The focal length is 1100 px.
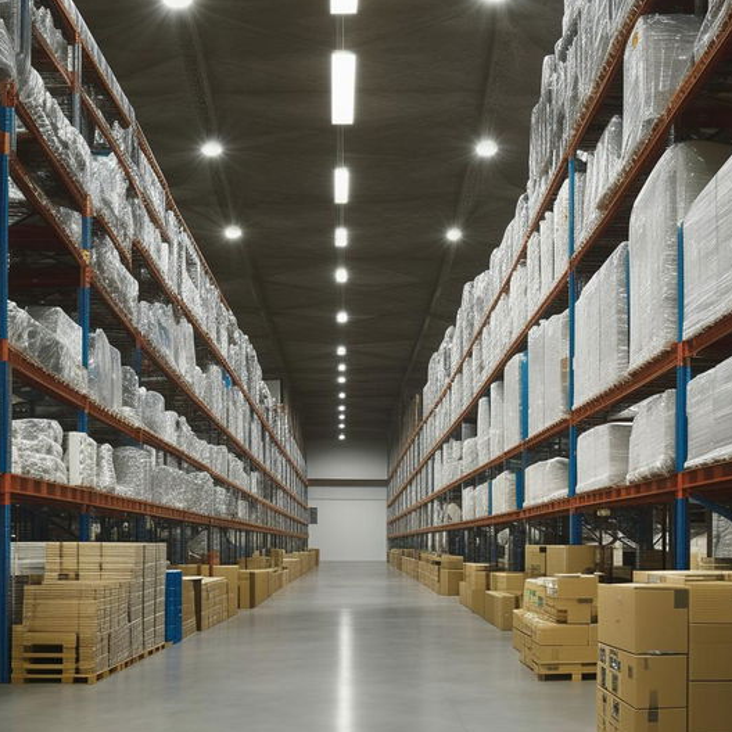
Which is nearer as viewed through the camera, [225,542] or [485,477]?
[485,477]

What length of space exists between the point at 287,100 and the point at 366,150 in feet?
7.33

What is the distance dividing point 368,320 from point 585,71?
2052cm

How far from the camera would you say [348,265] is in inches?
947

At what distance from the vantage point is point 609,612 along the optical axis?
618 cm

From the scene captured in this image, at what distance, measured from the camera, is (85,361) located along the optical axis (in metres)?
10.8

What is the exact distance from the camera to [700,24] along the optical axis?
24.7 feet

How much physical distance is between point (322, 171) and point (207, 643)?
867 cm

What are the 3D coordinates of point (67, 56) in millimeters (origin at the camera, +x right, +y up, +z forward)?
(-2842, 2948, 10320)

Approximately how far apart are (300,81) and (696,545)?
8.42 meters

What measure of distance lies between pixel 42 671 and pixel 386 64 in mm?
8744

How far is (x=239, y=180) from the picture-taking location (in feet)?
60.8

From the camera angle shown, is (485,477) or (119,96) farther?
(485,477)

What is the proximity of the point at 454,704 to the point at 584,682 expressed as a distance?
1699mm

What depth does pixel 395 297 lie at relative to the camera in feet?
89.6

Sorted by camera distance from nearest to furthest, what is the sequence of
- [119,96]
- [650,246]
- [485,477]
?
1. [650,246]
2. [119,96]
3. [485,477]

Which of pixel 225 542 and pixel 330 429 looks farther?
pixel 330 429

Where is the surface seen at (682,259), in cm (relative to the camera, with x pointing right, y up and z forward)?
(204, 69, 712)

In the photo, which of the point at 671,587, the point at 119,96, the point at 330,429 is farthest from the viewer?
the point at 330,429

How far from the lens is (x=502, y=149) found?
17.0m

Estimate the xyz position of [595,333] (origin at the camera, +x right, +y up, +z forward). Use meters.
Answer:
(1.93, 0.27, 9.26)

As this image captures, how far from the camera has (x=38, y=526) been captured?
45.4 feet

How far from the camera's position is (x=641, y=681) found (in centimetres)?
558
